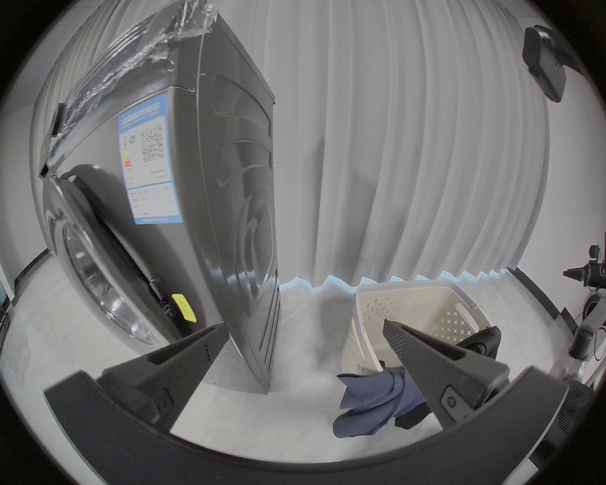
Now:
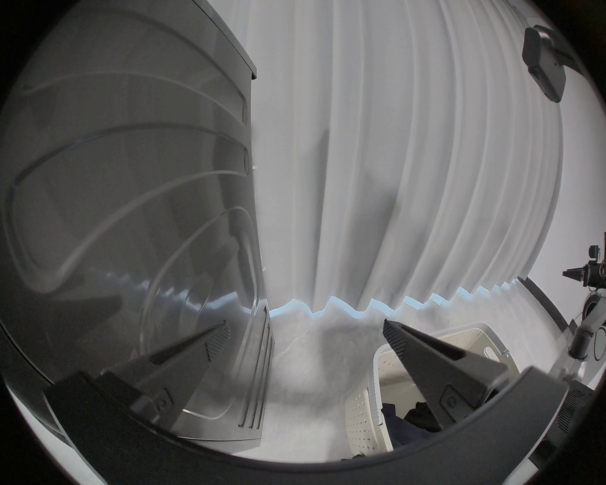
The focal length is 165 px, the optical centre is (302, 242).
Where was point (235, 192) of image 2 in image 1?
[266, 178]
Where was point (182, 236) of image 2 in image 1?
[250, 192]
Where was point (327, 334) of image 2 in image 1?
[325, 304]
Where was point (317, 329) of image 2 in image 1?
[317, 300]
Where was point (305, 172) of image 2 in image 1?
[307, 169]
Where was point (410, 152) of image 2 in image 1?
[386, 153]
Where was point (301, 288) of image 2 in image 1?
[303, 265]
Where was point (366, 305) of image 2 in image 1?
[358, 281]
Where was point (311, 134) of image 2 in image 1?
[311, 141]
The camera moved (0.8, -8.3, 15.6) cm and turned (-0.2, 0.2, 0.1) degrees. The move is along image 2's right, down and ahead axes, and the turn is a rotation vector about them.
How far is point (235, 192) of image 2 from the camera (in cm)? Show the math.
Same point in image 1: (266, 178)
Lens distortion: small
Corrected for the turn = (266, 178) rotated by (0.2, -0.2, -0.1) degrees = (265, 177)
Parallax in x = 265 - 235 = 30 px
Pixels from centre = 265 - 302 = -37 px
Depth = (focal length * move right - pixels from centre * move ahead) / parallax = (165 * 0.8 - (-37) * 15.6) / 30 = (132 - (-577.2)) / 30 = 709.2 / 30 = 23.6 cm
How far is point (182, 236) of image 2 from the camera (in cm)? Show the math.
Same point in image 1: (250, 192)
Lens distortion: too large to triangulate
Depth ≈ 12.0 cm
